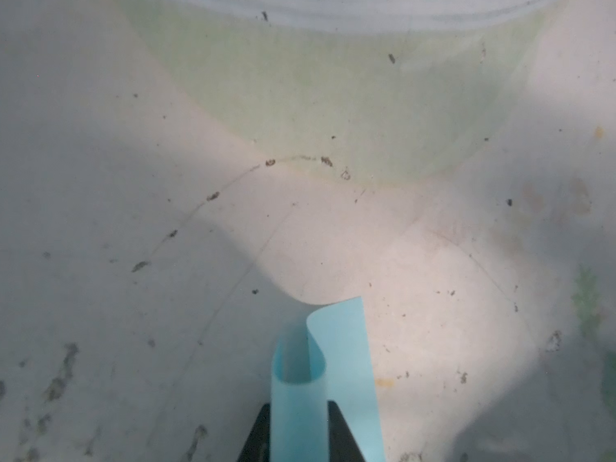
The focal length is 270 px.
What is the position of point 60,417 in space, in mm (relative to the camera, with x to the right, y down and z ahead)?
(-74, 52, 75)

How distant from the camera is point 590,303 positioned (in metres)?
0.15

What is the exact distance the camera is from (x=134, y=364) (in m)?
0.08

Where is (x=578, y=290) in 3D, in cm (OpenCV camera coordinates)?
(14.5, 3.0, 14.9)

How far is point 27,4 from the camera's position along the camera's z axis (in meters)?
0.08

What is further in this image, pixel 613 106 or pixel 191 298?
pixel 613 106

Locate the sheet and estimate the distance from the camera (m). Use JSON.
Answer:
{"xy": [336, 349], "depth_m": 0.102}

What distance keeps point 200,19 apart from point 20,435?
0.426 feet

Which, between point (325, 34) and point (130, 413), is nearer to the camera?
point (130, 413)

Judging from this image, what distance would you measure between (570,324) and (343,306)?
135 millimetres

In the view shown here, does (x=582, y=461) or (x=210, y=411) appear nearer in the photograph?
(x=210, y=411)

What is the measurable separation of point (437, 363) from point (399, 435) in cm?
3.2

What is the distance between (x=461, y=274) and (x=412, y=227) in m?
0.03

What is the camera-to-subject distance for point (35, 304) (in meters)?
0.07

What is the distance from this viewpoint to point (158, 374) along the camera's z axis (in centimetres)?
8.4

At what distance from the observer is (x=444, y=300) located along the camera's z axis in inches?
4.72

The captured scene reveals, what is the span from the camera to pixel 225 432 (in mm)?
89

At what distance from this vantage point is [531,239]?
139mm
